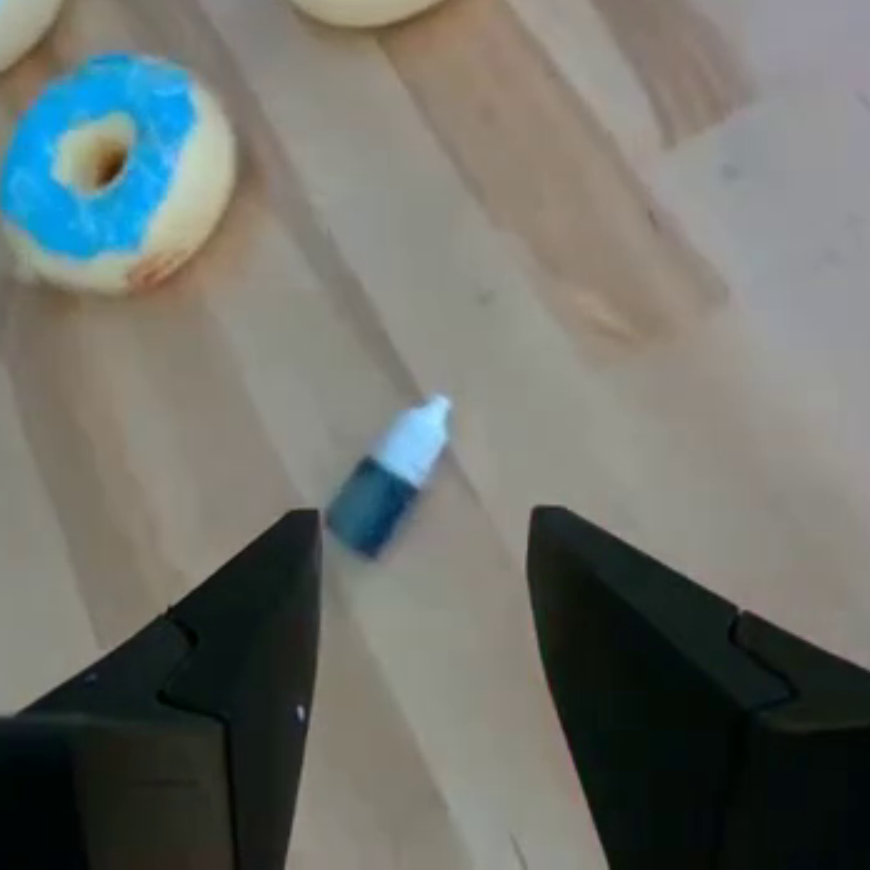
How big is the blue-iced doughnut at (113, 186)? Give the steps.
Actual span: about 7.9 cm
Edge pixels: (85, 286), (152, 58)
Span in pixels = sqrt((152 - 85)^2 + (286 - 58)^2) = 238 px
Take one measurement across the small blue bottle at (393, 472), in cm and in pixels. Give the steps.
Actual span: about 4.9 cm
Edge pixels: (345, 541), (446, 398)
Span in pixels = sqrt((446 - 345)^2 + (541 - 398)^2) = 175 px
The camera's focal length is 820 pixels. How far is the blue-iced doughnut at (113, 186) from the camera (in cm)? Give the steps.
Distance = focal length * actual span / span in pixels = 820 * 7.9 / 238 = 27.2 cm
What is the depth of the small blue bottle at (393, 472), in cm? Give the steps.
Distance = focal length * actual span / span in pixels = 820 * 4.9 / 175 = 23.0 cm
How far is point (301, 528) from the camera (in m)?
0.100
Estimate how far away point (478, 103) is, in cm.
25.8
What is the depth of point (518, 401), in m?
0.230
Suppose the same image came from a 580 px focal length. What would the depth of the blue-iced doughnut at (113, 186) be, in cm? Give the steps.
Distance = focal length * actual span / span in pixels = 580 * 7.9 / 238 = 19.3 cm
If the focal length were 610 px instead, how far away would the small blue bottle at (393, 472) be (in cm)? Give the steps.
Distance = focal length * actual span / span in pixels = 610 * 4.9 / 175 = 17.1 cm
